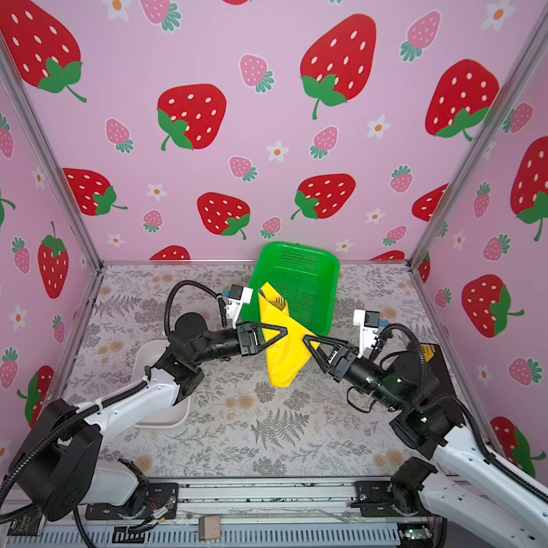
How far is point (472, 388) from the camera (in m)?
0.976
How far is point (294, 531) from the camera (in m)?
0.719
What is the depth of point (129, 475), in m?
0.624
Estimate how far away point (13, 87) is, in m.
0.791
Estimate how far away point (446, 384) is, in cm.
92.3
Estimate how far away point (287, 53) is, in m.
0.786
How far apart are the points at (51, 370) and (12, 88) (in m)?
0.746
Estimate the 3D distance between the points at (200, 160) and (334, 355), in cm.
67.3
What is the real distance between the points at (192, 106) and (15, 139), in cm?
45.0
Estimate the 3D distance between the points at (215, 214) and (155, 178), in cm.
22.2
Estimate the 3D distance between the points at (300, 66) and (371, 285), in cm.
71.6
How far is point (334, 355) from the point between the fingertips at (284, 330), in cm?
11.2
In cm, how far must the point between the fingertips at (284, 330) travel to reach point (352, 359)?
14.8
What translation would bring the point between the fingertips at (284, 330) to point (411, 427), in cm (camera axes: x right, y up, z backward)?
19.2, -14.6, 13.2
